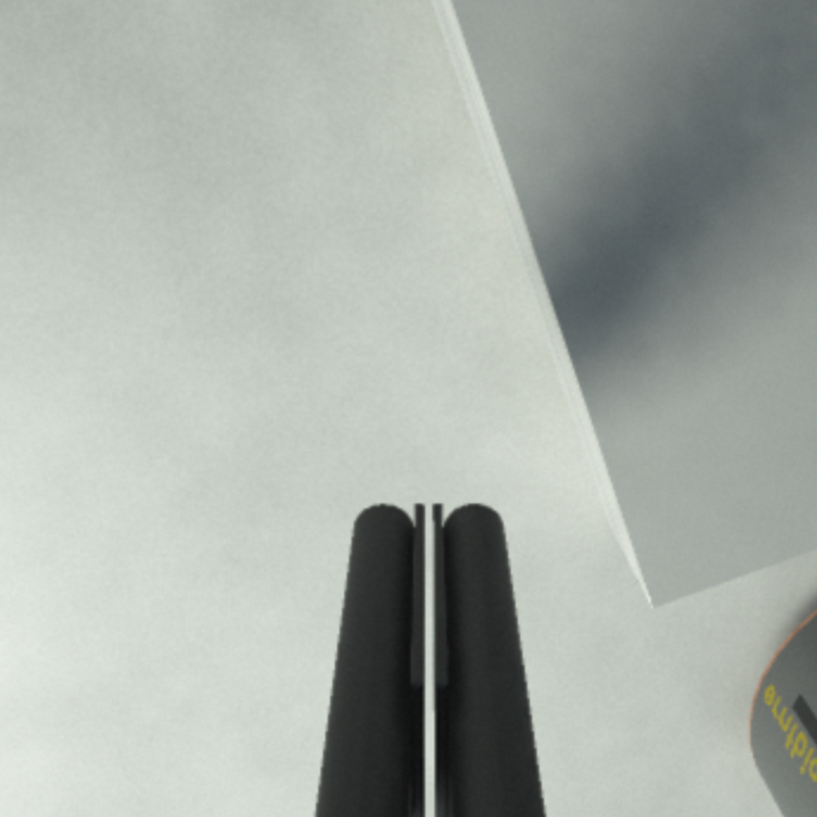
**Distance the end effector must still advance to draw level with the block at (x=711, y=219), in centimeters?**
About 2.6 centimeters.

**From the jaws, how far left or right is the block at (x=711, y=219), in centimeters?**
3.7 centimeters right.

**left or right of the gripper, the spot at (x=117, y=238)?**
Left.

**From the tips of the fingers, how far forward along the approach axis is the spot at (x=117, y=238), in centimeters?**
About 4.8 centimeters.

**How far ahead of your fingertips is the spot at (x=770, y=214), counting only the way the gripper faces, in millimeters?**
About 26 millimeters.

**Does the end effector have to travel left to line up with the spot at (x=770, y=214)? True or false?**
False.

